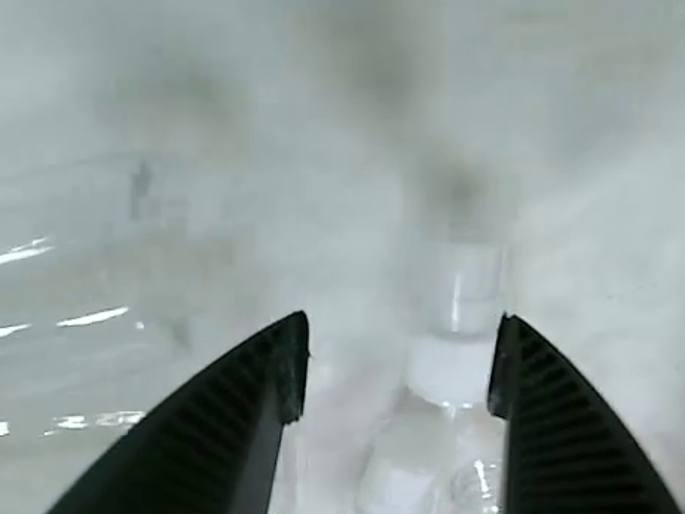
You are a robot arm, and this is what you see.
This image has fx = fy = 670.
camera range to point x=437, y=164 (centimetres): 16.6
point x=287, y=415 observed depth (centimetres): 12.7
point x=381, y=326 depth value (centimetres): 18.1
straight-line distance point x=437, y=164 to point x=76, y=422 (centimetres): 11.9
